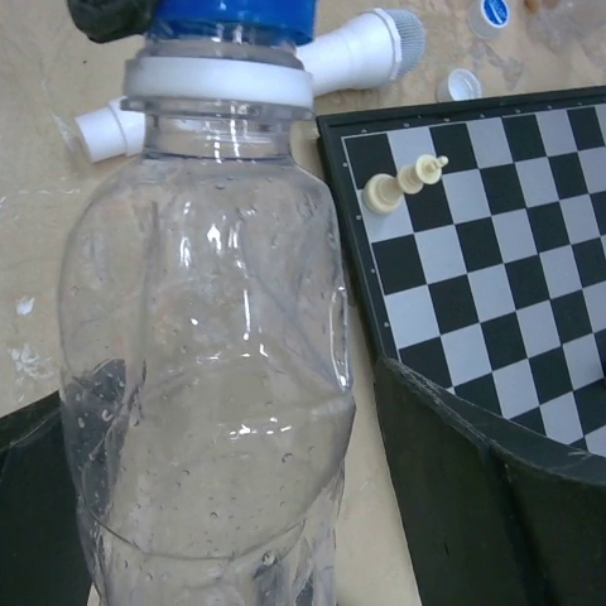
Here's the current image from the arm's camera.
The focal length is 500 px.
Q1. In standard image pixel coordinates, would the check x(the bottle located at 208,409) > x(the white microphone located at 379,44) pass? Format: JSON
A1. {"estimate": "no"}

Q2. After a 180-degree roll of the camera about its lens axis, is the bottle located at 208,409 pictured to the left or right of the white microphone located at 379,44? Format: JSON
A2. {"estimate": "right"}

